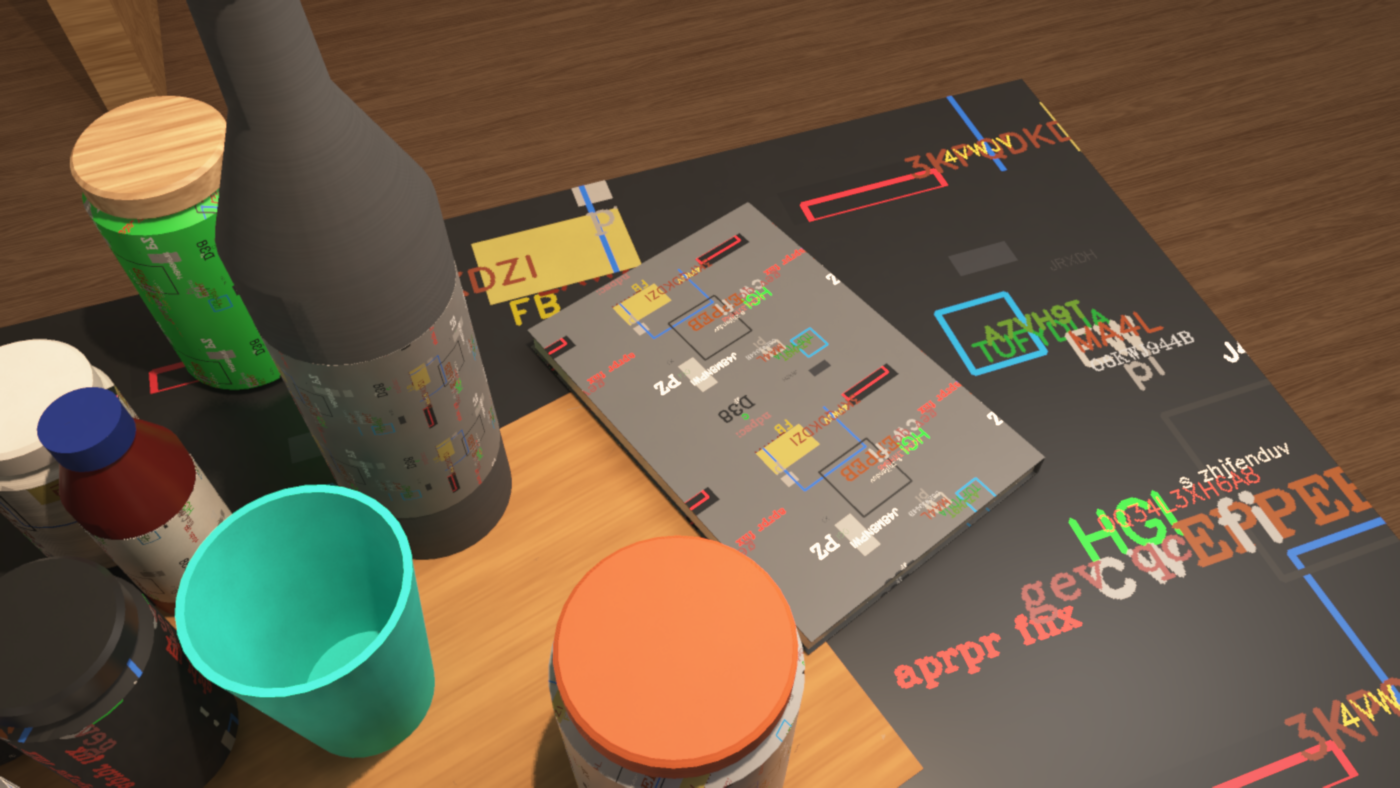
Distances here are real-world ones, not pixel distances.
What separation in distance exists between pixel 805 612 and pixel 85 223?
1531 millimetres

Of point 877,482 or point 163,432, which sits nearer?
point 163,432

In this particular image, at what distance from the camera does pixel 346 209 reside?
0.348 meters

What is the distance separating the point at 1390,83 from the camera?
180.3 centimetres

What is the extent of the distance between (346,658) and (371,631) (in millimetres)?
15

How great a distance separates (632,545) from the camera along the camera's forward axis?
38.6 centimetres

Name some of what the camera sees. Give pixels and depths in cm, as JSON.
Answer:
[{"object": "cup", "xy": [312, 617], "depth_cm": 46.1}, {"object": "jar", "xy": [677, 670], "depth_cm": 35.8}]

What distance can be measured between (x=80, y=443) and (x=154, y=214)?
11.3 cm

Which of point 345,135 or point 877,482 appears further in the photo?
point 877,482

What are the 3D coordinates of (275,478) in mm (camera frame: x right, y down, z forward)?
(-208, 41, 536)

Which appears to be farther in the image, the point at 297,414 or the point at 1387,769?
the point at 297,414

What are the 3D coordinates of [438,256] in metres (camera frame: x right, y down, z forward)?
(-0.092, -0.049, 0.386)

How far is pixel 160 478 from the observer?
0.428 meters

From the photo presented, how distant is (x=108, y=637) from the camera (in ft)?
1.202

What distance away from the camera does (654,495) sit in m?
0.529

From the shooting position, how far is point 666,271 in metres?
0.594

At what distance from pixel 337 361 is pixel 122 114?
19.7 centimetres

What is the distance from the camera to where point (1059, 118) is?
5.753ft
